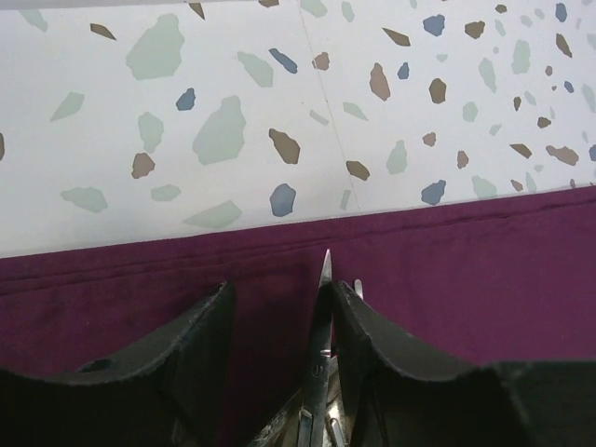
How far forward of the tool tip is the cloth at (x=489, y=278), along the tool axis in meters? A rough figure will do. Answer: around 0.03 m
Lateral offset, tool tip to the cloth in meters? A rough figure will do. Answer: right by 0.11 m
